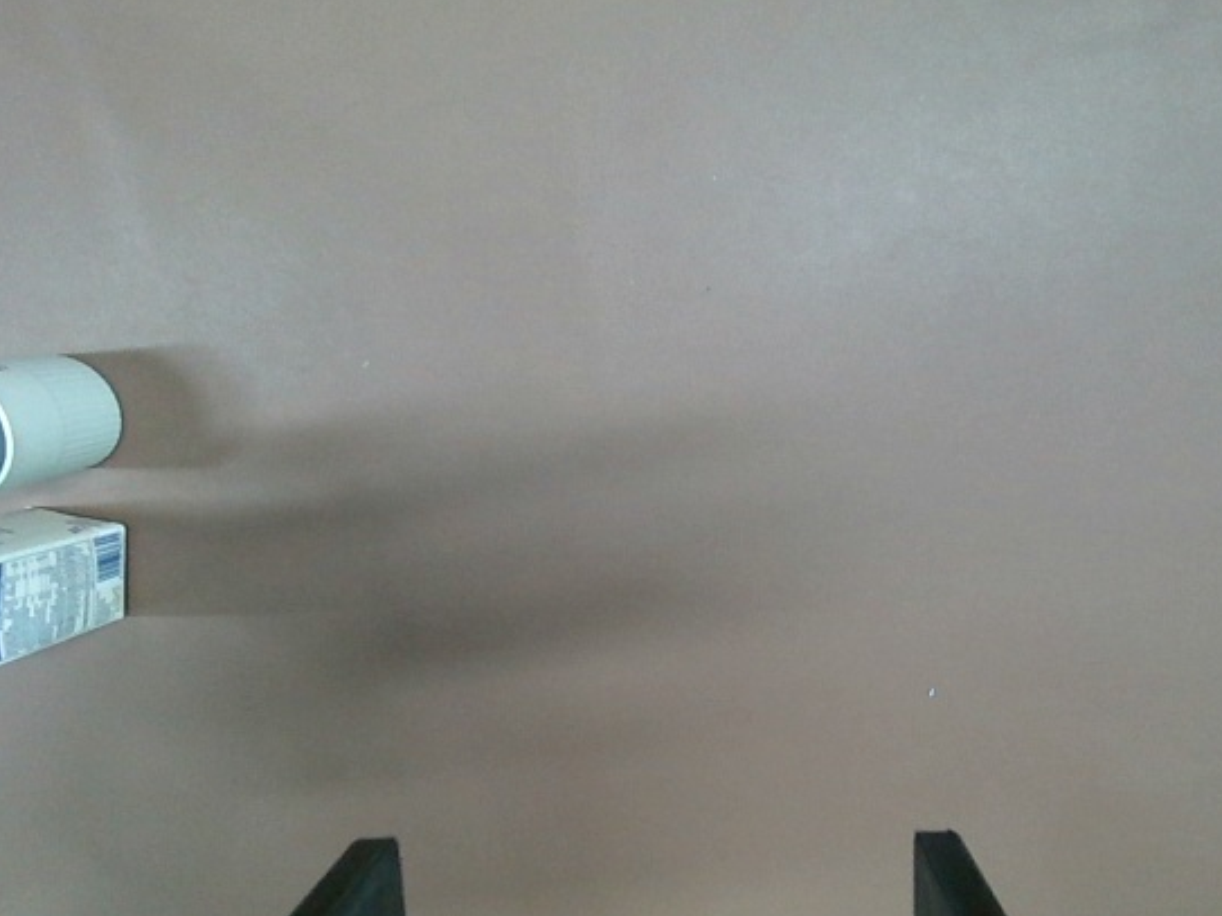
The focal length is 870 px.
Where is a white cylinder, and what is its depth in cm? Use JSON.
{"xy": [48, 428], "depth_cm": 51.7}
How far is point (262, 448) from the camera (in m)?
0.583
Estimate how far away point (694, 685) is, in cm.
60.9
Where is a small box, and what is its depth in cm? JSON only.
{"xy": [64, 590], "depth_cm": 55.2}
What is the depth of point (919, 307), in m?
0.533
